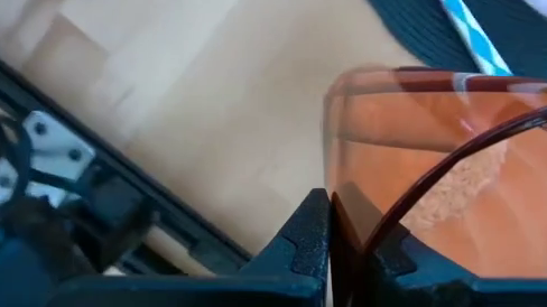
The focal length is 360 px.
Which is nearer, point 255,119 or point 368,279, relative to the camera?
point 368,279

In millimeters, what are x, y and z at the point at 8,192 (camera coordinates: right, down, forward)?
(-195, 28, 278)

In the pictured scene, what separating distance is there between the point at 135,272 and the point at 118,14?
20.5 cm

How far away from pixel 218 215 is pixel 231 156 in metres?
0.06

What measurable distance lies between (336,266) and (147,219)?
0.737 feet

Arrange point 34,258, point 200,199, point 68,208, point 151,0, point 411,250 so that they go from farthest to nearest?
point 200,199 → point 151,0 → point 68,208 → point 34,258 → point 411,250

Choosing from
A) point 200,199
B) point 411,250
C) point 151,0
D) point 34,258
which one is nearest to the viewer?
point 411,250

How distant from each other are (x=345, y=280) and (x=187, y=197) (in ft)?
0.80

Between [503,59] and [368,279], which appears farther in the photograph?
[503,59]

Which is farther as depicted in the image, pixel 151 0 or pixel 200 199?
pixel 200 199

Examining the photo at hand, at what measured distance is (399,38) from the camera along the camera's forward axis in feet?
0.85

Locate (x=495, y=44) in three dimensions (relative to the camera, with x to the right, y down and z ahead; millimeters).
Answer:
(161, -79, 249)

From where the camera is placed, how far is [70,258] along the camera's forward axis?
19.0 cm

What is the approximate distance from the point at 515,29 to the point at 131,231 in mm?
319

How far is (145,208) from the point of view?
28.4 centimetres

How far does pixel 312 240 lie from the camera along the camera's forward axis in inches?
2.82

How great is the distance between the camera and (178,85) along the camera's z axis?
0.925 ft

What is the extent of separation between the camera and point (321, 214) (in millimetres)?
84

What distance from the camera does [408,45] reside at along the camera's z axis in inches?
10.22

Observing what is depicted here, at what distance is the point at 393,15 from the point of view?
0.25 m

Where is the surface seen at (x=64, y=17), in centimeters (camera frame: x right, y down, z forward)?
(-15.4, -10.1, 27.1)

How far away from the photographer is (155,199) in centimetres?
28.8

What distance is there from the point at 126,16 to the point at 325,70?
0.15 meters
